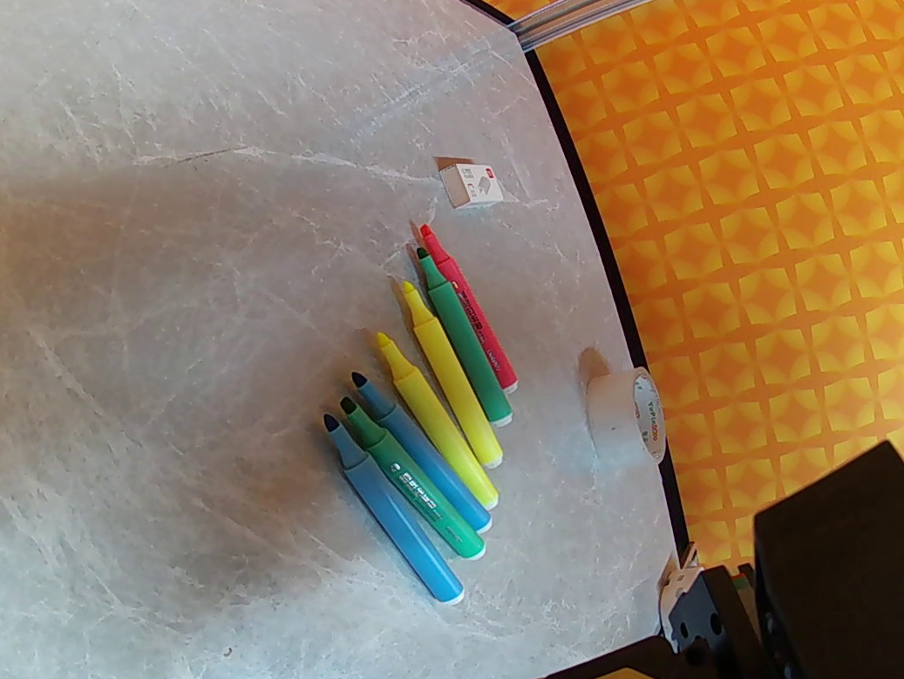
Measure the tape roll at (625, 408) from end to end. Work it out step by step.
True span ≈ 8.2 cm
Endpoints: (617, 374), (635, 464)
Apparent span = √((635 - 617)² + (464 - 374)²) = 92 px
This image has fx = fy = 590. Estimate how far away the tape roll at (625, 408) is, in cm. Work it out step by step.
Depth = focal length · true span / apparent span = 590 · 8.2 / 92 = 52.6 cm
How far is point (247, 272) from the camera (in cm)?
24.6
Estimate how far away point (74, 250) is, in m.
0.18
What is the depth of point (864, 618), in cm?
6.6
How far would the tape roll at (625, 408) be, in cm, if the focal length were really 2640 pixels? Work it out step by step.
Depth = focal length · true span / apparent span = 2640 · 8.2 / 92 = 235.3 cm
